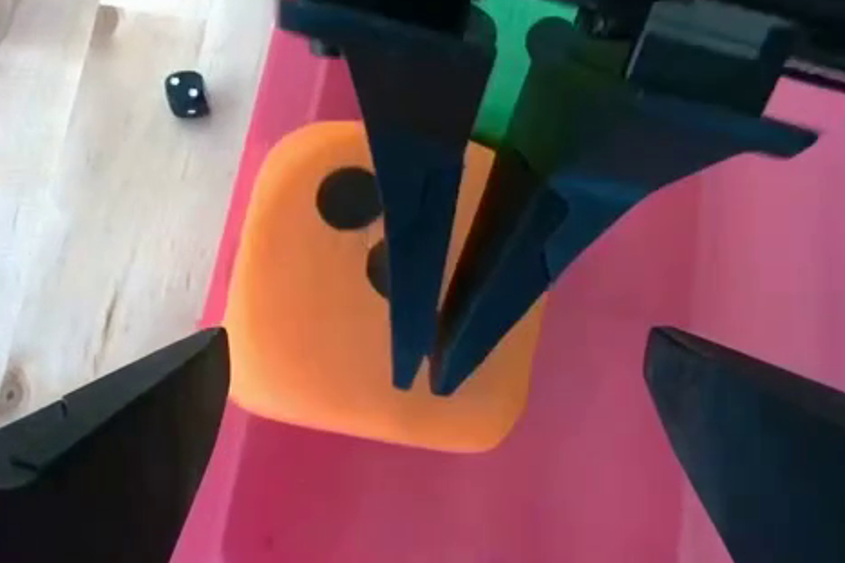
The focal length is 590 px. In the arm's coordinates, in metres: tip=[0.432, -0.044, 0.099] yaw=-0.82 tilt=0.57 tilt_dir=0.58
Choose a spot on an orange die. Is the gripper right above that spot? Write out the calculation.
Orange die: pixel (332, 314)
Where the gripper would land: (438, 349)
Error right in the image ~ -0.021 m
Error up in the image ~ 0.010 m
Image right, in the arm's axes = (cos(yaw), sin(yaw)) = (cos(-0.82), sin(-0.82)) = (0.682, -0.731)
Image up, in the arm's axes = (-sin(yaw), cos(yaw)) = (0.731, 0.682)
Move = error right * image right + error up * image up = -0.021 * (0.682, -0.731) + 0.010 * (0.731, 0.682) = (-0.007, 0.022) m
Goal = tip + move = (0.432, -0.044) + (-0.007, 0.022) = (0.425, -0.022) m
Length of the move = sqrt((-0.007)**2 + 0.022**2) = 0.023 m
Lined up (within 0.02 m)? 0.023 >= 0.02, so no
